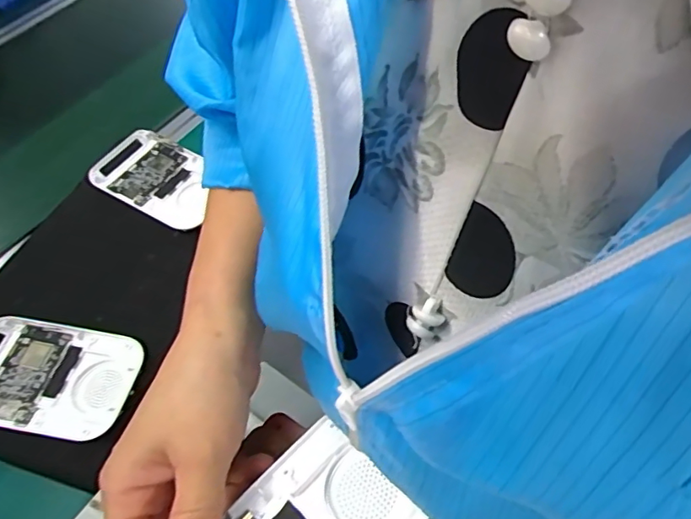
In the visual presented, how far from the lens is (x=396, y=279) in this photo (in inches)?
7.90

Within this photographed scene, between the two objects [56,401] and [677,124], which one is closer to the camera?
[677,124]

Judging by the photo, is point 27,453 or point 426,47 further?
point 27,453

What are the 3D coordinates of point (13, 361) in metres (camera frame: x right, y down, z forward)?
(-0.358, 0.107, 0.644)

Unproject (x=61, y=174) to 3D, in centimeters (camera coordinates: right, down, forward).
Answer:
(-50.7, -16.3, 101.0)

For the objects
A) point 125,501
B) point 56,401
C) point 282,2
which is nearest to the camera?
point 282,2

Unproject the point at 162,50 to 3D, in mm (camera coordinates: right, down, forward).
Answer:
(-400, -473, 1171)

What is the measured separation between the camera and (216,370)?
0.317 metres

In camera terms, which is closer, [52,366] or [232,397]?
[232,397]

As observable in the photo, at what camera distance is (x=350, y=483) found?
33.7 centimetres

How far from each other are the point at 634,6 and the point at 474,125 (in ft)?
0.174

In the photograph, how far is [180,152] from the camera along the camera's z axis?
73.6 centimetres

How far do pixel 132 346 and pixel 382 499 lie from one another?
37.8 centimetres

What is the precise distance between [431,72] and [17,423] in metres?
0.616

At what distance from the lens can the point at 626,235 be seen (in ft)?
0.352

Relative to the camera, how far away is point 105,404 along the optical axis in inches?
23.17

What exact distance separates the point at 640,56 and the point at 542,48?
24mm

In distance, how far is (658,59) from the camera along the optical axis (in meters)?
0.109

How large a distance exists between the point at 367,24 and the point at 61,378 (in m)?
0.600

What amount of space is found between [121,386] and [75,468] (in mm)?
90

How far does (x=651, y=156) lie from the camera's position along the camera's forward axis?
0.391 ft

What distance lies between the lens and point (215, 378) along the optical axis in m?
0.314

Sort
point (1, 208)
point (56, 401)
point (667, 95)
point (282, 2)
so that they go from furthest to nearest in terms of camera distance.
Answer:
point (1, 208), point (56, 401), point (282, 2), point (667, 95)
